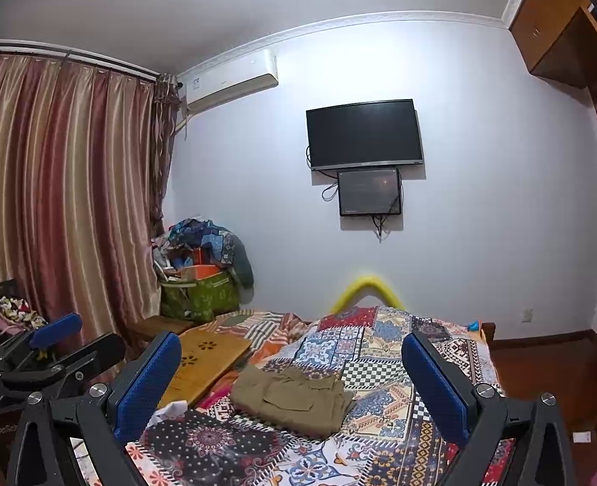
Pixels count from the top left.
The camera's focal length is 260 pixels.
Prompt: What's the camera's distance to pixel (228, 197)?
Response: 2.01 m.

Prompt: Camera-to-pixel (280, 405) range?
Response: 0.52 m.

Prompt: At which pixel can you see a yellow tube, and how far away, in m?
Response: (366, 282), 1.70 m

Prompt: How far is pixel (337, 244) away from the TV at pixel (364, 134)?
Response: 0.74 m.

